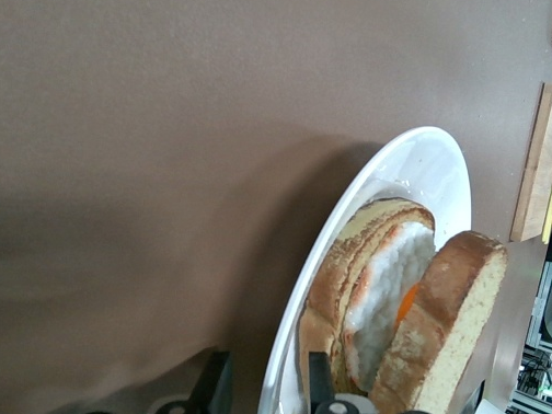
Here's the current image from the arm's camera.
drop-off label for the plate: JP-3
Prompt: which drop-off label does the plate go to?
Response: JP-3

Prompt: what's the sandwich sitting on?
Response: a white plate

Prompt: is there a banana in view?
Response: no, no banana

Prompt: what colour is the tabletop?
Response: The tabletop is brown.

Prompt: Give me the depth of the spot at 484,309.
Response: The spot at 484,309 has a depth from the camera of 21.4 centimetres.

